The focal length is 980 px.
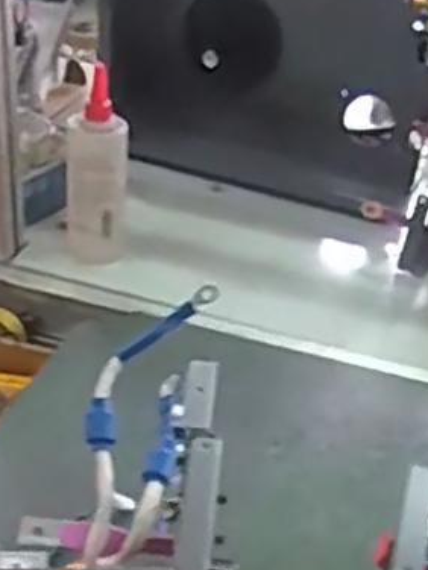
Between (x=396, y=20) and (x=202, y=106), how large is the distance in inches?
9.00

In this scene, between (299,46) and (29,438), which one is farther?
(299,46)

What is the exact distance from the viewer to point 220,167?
113.1 cm

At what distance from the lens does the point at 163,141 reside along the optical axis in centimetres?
111.1

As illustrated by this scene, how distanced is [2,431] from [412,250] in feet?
1.474

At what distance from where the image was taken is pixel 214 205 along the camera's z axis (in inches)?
44.64

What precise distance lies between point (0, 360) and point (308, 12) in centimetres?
49.7

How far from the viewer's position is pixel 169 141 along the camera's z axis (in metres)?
1.113

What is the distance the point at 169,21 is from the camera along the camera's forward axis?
107.1cm

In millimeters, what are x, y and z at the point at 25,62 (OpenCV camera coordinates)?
(-209, -244, 1170)

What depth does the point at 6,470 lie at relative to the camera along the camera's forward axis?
0.742 metres

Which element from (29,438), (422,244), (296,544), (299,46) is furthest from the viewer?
(299,46)

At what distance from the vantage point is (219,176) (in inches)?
44.41

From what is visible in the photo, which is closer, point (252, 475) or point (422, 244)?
point (252, 475)

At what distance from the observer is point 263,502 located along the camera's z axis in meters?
0.696

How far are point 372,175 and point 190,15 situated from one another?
263mm

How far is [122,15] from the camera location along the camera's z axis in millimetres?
1056

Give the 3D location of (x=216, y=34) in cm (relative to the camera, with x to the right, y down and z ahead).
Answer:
(0.5, -25.8, 107.6)

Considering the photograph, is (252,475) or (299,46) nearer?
(252,475)

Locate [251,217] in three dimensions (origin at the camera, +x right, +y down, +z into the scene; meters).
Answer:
(0.044, -0.075, 1.138)

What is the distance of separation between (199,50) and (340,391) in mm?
443

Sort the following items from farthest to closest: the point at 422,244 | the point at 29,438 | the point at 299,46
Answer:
the point at 299,46
the point at 422,244
the point at 29,438

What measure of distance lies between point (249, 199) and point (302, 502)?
0.506 metres
